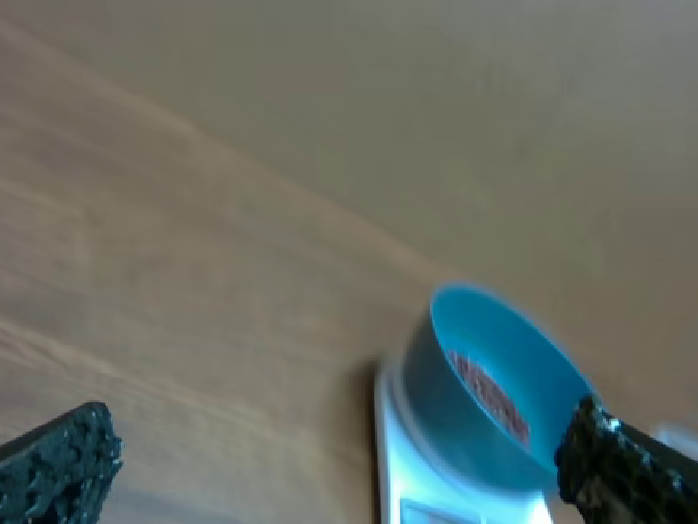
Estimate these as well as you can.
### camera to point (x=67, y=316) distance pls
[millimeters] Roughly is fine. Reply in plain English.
Somewhere near 289 millimeters.

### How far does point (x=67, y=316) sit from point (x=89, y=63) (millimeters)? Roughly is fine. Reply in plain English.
approx 384 millimeters

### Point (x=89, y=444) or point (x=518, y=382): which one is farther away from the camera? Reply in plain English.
Point (x=518, y=382) is the more distant one.

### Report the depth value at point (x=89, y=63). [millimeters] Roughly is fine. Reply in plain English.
Estimated at 540 millimeters.

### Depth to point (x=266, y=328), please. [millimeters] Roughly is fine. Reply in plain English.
Somewhere near 380 millimeters.

